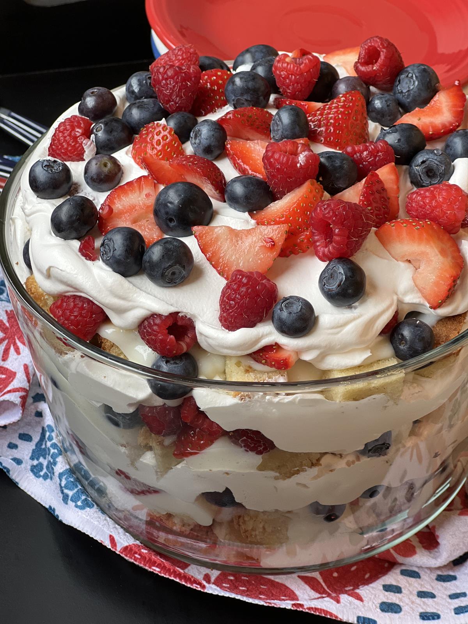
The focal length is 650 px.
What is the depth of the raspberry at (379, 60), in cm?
29.3
